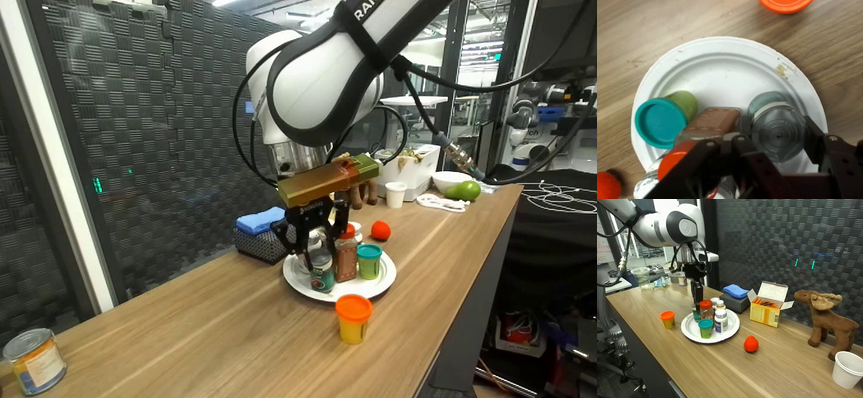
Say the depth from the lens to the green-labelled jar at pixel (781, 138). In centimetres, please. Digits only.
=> 15.9
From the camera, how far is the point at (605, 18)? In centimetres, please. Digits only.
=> 23.9
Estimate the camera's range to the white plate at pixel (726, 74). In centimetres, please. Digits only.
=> 22.2
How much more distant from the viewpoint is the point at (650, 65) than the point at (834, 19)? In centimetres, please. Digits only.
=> 5.2
